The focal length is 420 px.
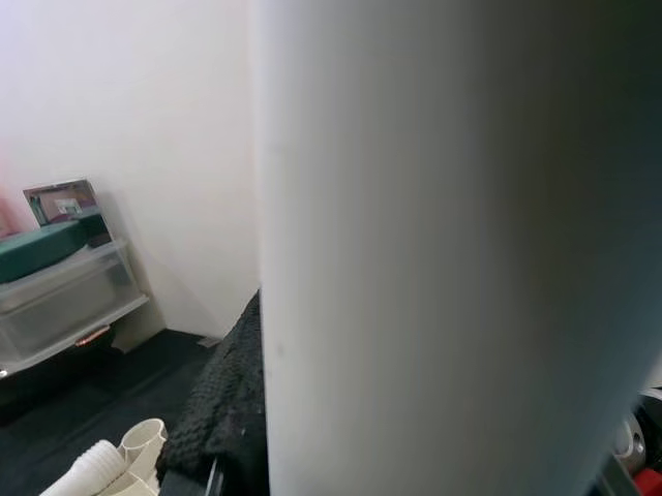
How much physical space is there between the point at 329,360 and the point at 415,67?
0.038 meters

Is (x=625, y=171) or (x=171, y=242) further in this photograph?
(x=171, y=242)

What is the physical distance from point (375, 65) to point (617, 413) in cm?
5.8

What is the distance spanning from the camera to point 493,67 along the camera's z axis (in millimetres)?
41

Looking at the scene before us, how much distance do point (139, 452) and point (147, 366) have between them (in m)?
0.316

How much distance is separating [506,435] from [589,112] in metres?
0.043

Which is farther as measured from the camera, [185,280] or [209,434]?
[185,280]

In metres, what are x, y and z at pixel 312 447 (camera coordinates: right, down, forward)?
(-0.004, 0.031, 0.064)

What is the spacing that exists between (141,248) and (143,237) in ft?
0.102

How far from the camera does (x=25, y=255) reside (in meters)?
0.780

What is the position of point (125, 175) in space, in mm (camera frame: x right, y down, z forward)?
(-407, -135, 802)

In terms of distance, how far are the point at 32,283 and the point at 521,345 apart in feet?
3.057

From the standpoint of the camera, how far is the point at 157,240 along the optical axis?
84.7 centimetres

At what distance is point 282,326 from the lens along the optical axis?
0.201 ft

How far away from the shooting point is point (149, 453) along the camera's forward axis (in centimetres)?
53.2

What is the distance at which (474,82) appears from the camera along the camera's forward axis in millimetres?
42

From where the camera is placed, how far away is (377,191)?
49mm

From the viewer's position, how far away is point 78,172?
858mm

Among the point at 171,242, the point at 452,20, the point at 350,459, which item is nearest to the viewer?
the point at 452,20

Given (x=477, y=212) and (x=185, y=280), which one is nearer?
(x=477, y=212)

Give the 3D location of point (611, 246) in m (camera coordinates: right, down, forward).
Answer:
(0.031, 0.000, 0.047)

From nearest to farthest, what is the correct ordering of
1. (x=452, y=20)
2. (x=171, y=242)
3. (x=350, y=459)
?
(x=452, y=20) < (x=350, y=459) < (x=171, y=242)

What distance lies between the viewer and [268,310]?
0.064m
